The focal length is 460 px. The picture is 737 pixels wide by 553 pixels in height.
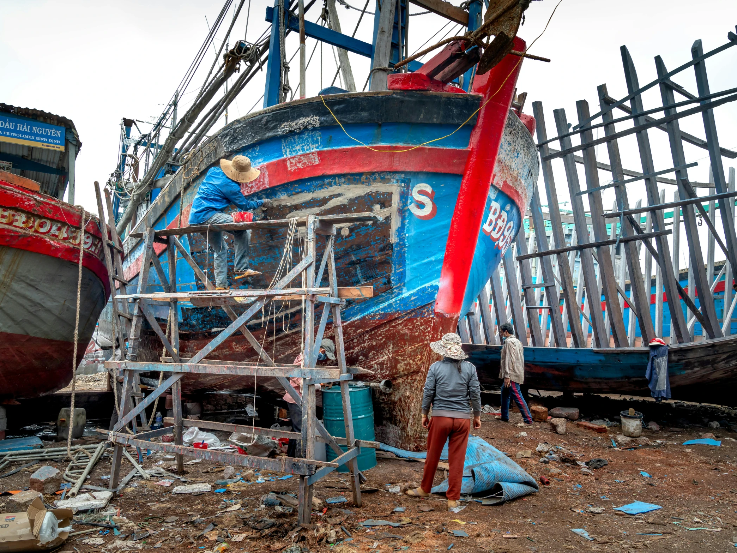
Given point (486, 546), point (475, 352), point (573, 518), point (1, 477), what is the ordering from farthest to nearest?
point (475, 352) > point (1, 477) > point (573, 518) > point (486, 546)

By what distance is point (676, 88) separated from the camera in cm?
686

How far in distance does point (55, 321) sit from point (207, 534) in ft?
14.6

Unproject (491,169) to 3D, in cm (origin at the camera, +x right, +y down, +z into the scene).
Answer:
(134, -117, 501)

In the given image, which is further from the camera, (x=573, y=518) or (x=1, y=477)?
(x=1, y=477)

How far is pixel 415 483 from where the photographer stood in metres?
4.20

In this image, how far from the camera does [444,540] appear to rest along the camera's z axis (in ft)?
10.0

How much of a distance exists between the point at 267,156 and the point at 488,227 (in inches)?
105

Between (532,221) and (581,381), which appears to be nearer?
(581,381)

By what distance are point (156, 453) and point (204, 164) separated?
353 centimetres

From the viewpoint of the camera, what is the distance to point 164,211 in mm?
6899

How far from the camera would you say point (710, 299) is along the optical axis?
631cm

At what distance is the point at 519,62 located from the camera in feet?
16.2

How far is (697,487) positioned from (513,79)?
173 inches

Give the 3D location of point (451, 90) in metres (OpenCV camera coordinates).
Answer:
(0.95, -2.12, 5.22)

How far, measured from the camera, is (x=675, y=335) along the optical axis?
285 inches

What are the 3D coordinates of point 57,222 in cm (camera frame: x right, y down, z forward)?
(-381, -66, 561)

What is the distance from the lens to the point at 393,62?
20.2 feet

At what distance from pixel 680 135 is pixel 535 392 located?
6710 mm

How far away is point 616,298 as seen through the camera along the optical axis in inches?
274

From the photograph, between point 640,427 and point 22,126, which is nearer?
point 640,427

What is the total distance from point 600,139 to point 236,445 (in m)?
6.87

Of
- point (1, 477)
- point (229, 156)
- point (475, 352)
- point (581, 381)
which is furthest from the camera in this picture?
point (475, 352)
